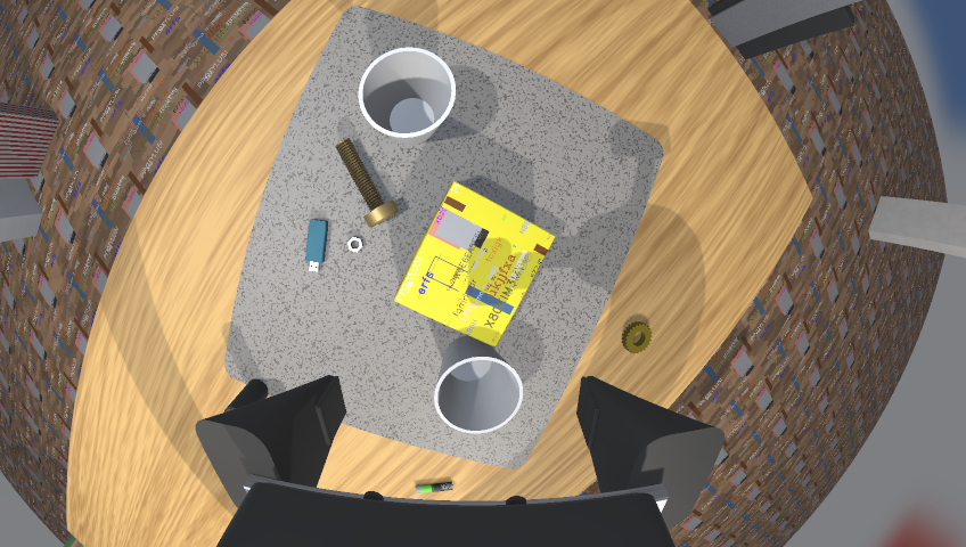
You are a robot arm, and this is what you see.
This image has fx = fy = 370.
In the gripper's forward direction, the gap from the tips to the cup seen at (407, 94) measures 220mm.
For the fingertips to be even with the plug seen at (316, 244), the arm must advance 199mm.
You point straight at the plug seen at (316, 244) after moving 144mm left and 16mm up.
